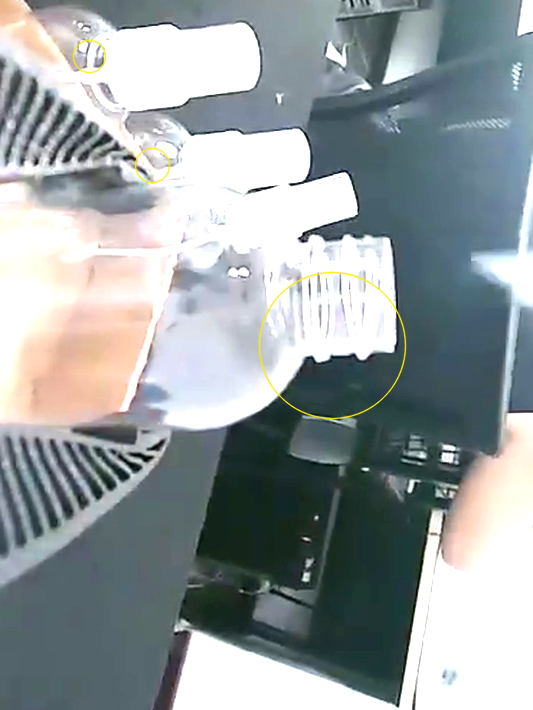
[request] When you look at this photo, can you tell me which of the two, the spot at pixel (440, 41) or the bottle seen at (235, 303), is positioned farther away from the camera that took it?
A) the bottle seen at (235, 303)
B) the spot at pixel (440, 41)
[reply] B
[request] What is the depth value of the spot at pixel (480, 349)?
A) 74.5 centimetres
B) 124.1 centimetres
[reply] A
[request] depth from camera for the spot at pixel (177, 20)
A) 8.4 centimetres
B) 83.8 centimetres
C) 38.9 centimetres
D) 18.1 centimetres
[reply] C
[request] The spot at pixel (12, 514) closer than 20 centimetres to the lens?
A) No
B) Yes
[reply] B
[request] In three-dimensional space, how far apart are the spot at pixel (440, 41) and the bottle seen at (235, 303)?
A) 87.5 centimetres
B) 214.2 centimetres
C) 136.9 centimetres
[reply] B
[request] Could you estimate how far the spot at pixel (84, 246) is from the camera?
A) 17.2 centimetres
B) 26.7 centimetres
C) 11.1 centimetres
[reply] C
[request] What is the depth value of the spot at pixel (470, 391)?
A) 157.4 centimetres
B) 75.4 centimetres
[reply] B
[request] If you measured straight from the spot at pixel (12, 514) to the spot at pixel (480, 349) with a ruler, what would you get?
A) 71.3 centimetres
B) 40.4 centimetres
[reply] A
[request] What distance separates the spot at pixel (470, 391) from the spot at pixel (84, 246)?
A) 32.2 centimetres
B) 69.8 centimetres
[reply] B
